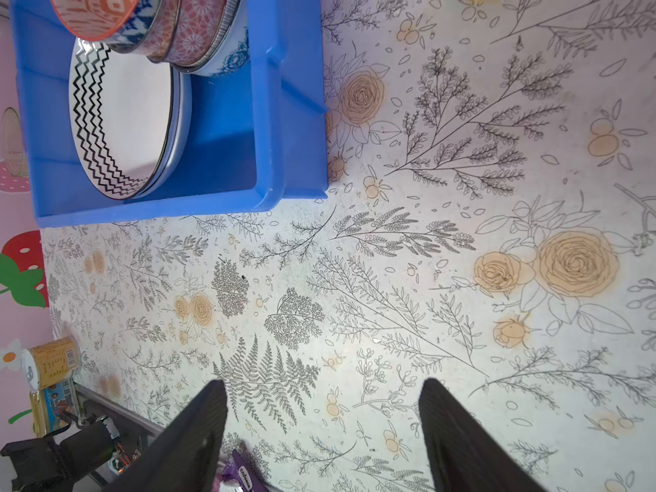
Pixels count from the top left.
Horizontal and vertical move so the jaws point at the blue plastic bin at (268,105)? left by 28 mm; up by 81 mm
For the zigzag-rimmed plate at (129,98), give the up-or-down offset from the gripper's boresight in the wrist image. up by 80 mm
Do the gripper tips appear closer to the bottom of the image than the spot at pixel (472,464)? no
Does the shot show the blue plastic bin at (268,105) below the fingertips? no
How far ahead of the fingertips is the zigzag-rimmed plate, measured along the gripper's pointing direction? 321 mm
